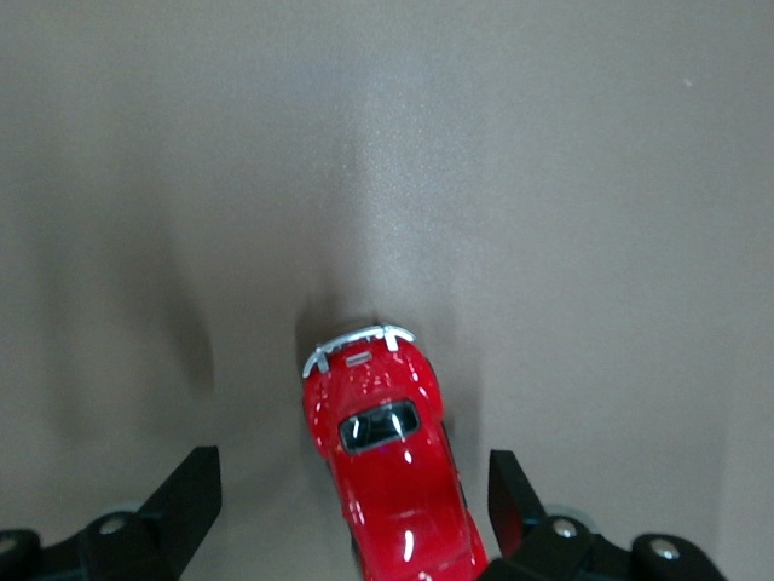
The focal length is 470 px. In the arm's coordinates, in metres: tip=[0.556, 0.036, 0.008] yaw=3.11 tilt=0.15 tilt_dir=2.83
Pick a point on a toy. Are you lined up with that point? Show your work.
Toy: pixel (393, 473)
Spot straight below the gripper: (359, 462)
Offset right in the picture ~ 0.009 m
Offset up in the picture ~ 0.008 m (measured parallel to the ground, though from here the point appears below the landing spot)
Picture right, in the arm's axes = (cos(yaw), sin(yaw)) = (cos(3.11), sin(3.11)) = (-1.000, 0.032)
Picture up, in the arm's axes = (-sin(yaw), cos(yaw)) = (-0.032, -1.000)
Move = offset right * picture right + offset up * picture up = 0.009 * (-1.000, 0.032) + 0.008 * (-0.032, -1.000) = (-0.009, -0.008) m
Target = tip + move = (0.556, 0.036) + (-0.009, -0.008) = (0.547, 0.028) m
Distance to move = sqrt((-0.009)**2 + (-0.008)**2) = 0.012 m
Lined up (within 0.02 m)? 0.012 < 0.02, so yes
